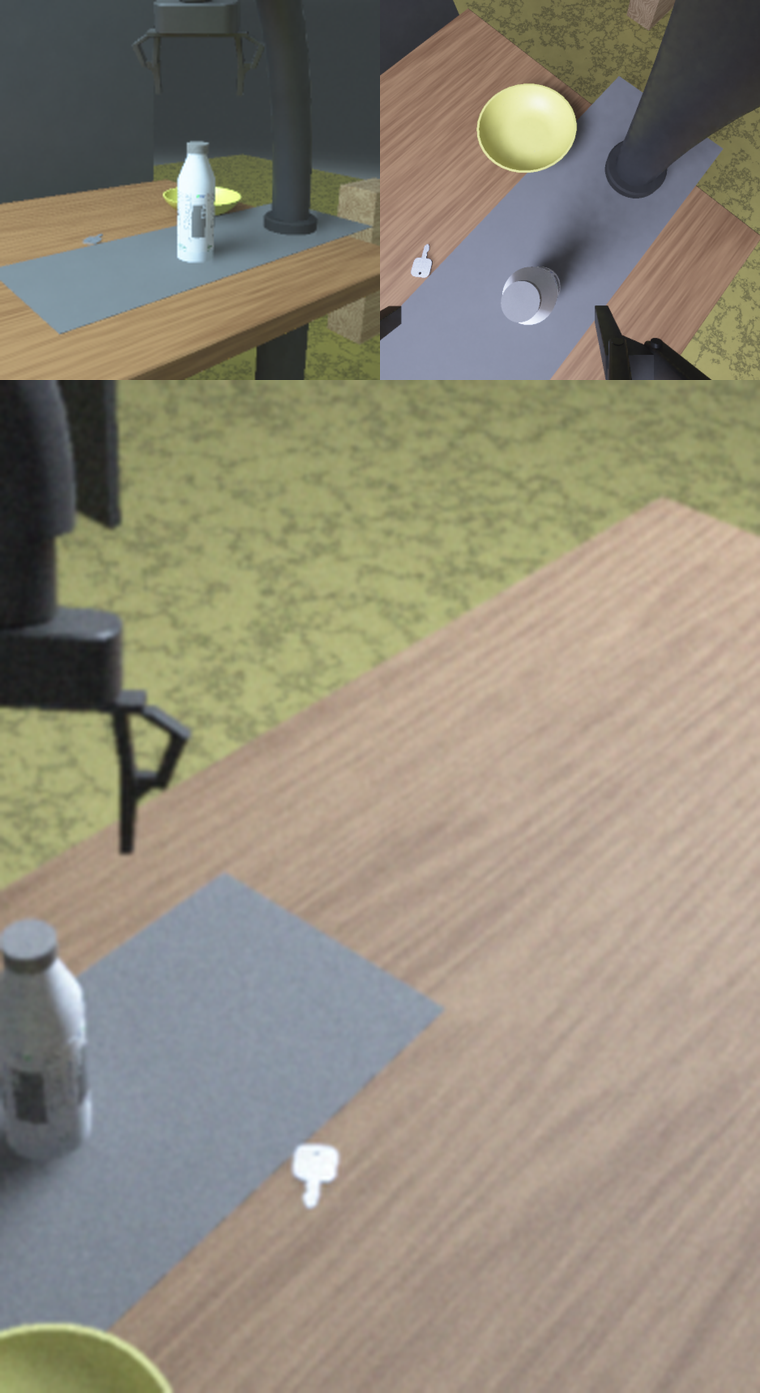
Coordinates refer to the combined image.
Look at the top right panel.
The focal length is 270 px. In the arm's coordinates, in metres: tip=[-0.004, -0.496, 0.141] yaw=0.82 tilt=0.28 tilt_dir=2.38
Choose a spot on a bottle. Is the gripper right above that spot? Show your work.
Bottle: pixel (529, 296)
Going straight down, the gripper lands at: (520, 299)
Error right in the image ≈ 0.007 m
Error up in the image ≈ 0.003 m
Image right, in the arm's axes = (cos(yaw), sin(yaw)) = (cos(0.82), sin(0.82)) = (0.682, 0.731)
Image up, in the arm's axes = (-sin(yaw), cos(yaw)) = (-0.731, 0.682)
Move = error right * image right + error up * image up = 0.007 * (0.682, 0.731) + 0.003 * (-0.731, 0.682) = (0.003, 0.007) m
Target = tip + move = (-0.004, -0.496) + (0.003, 0.007) = (-0.001, -0.489) m
Length of the move = sqrt(0.003^2 + 0.007^2) = 0.008 m
Lined up (within 0.02 m)? 0.008 < 0.02, so yes
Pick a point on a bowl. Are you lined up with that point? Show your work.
Bowl: pixel (527, 128)
Going straight down, the gripper lands at: (520, 299)
Error right in the image ≈ -0.029 m, after correcting for the viewing angle (in raw pixels, the point is right of the landing spot)
Error up in the image ≈ 0.236 m
Image right, in the arm's axes = (cos(yaw), sin(yaw)) = (cos(0.82), sin(0.82)) = (0.682, 0.731)
Image up, in the arm's axes = (-sin(yaw), cos(yaw)) = (-0.731, 0.682)
Move = error right * image right + error up * image up = -0.029 * (0.682, 0.731) + 0.236 * (-0.731, 0.682) = (-0.192, 0.140) m
Target = tip + move = (-0.004, -0.496) + (-0.192, 0.140) = (-0.196, -0.356) m
Length of the move = sqrt((-0.192)^2 + 0.140^2) = 0.238 m
Lined up (within 0.02 m)? 0.238 >= 0.02, so no
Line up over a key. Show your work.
Key: pixel (422, 264)
Going straight down, the gripper lands at: (520, 299)
Error right in the image ≈ -0.164 m
Error up in the image ≈ 0.029 m
Image right, in the arm's axes = (cos(yaw), sin(yaw)) = (cos(0.82), sin(0.82)) = (0.682, 0.731)
Image up, in the arm's axes = (-sin(yaw), cos(yaw)) = (-0.731, 0.682)
Move = error right * image right + error up * image up = -0.164 * (0.682, 0.731) + 0.029 * (-0.731, 0.682) = (-0.133, -0.100) m
Target = tip + move = (-0.004, -0.496) + (-0.133, -0.100) = (-0.137, -0.596) m
Length of the move = sqrt((-0.133)^2 + (-0.100)^2) = 0.166 m
Already lined up (within 0.02 m)? 0.166 >= 0.02, so no
